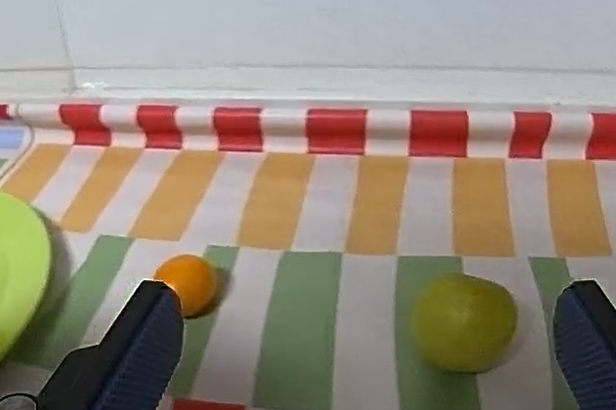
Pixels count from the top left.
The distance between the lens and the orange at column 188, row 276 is 0.304 m.
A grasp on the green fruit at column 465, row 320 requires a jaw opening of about 0.049 m.
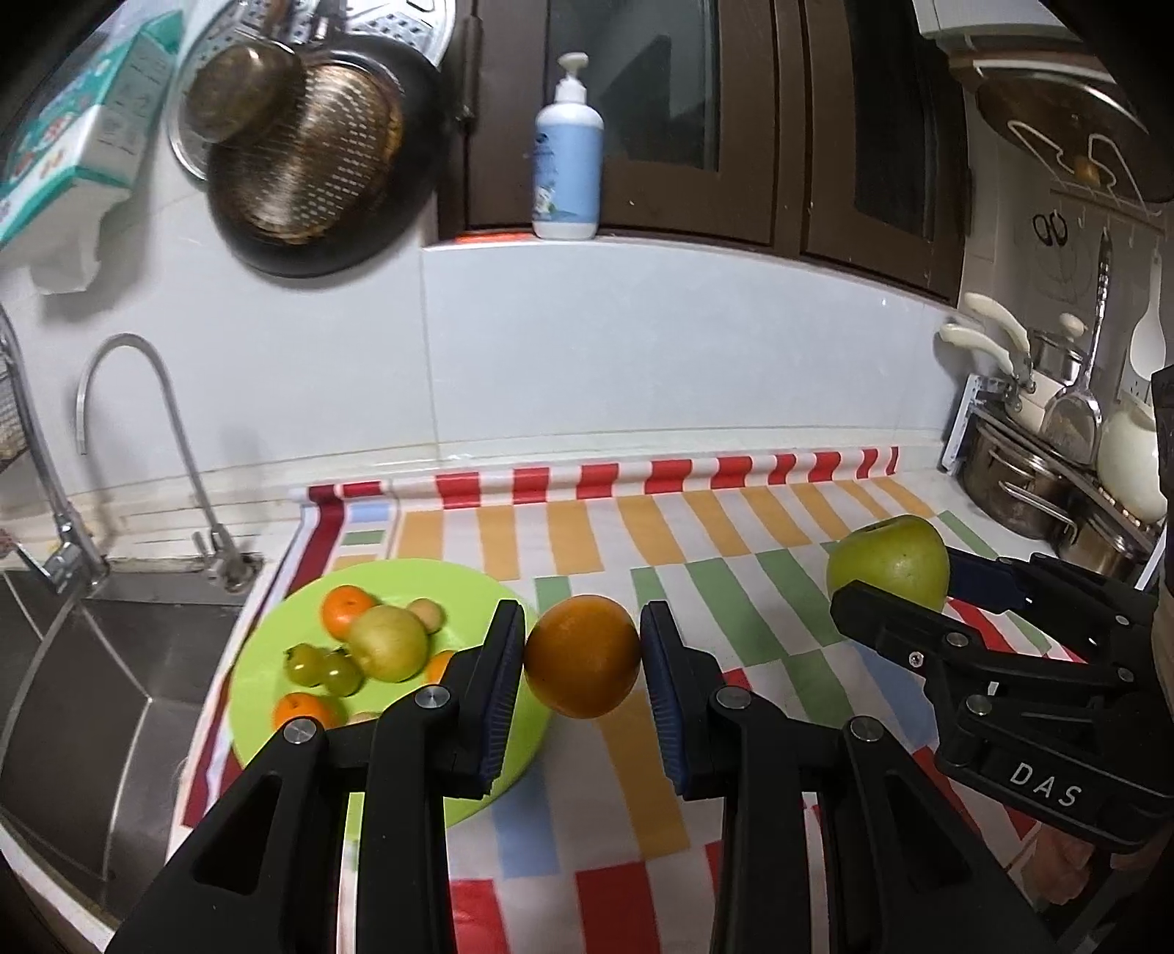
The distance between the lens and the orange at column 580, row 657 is 0.106 m.
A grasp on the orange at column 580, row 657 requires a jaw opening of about 0.030 m.
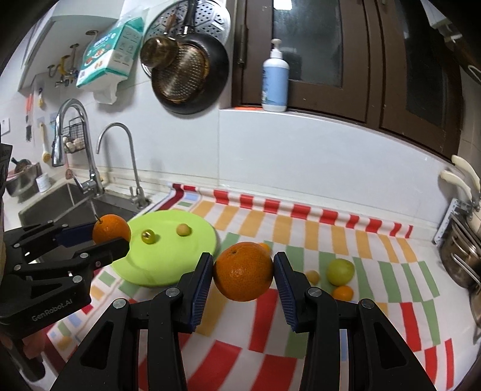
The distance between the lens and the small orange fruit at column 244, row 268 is 0.107 m.
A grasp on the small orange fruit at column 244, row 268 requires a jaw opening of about 0.040 m.
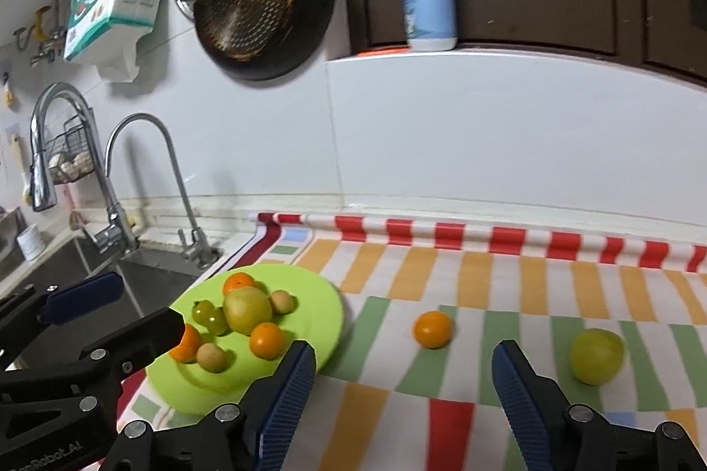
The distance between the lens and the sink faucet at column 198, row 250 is 0.460 m.
